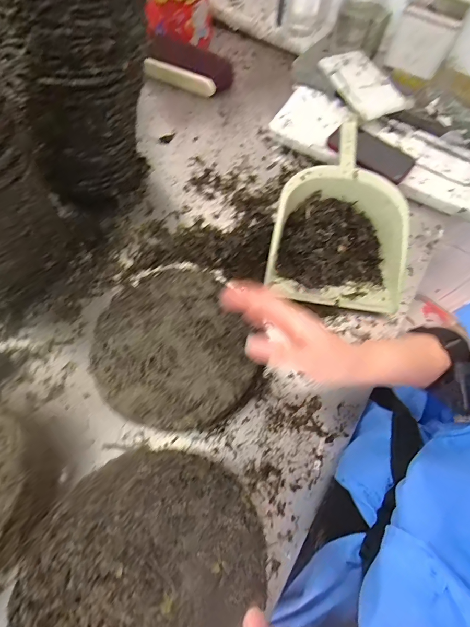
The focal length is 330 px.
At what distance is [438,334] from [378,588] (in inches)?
9.45

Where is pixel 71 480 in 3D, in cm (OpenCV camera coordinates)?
(-21.8, 22.3, 44.0)

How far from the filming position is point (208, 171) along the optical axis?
27.04 inches

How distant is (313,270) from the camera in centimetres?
57.2

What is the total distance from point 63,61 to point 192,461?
52.5 centimetres

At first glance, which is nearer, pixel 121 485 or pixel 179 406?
pixel 121 485

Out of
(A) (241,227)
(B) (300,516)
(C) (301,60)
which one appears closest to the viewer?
(B) (300,516)

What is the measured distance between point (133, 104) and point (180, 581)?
643mm

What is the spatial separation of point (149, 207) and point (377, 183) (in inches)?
16.41

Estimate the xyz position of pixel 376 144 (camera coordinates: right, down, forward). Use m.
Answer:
(0.296, -0.353, 0.691)

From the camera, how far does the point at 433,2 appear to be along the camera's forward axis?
74.1 cm

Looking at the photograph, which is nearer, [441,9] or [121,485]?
[121,485]

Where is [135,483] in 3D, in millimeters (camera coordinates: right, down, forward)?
(-103, 175, 341)

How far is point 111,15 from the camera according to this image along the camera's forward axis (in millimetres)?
415

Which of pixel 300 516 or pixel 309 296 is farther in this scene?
pixel 309 296

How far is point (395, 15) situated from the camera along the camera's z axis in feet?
2.536

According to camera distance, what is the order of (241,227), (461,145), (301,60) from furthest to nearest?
(301,60), (461,145), (241,227)

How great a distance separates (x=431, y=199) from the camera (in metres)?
0.664

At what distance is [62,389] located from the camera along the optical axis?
1.620ft

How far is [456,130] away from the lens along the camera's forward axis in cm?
70.0

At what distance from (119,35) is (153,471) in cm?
54.7

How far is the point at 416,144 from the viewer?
714 millimetres

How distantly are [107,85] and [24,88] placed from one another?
11.2 centimetres
